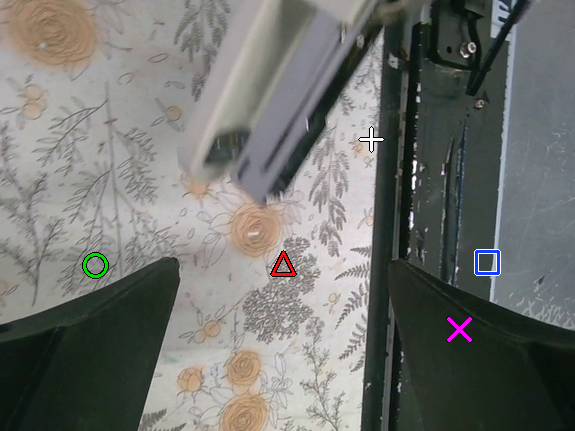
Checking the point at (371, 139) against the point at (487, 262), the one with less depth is the point at (371, 139).
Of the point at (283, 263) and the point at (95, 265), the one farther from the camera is the point at (283, 263).
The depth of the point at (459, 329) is 8.8 cm.
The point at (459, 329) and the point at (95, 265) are 20.9 cm apart.
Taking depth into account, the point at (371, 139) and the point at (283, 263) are 12.9 cm apart.
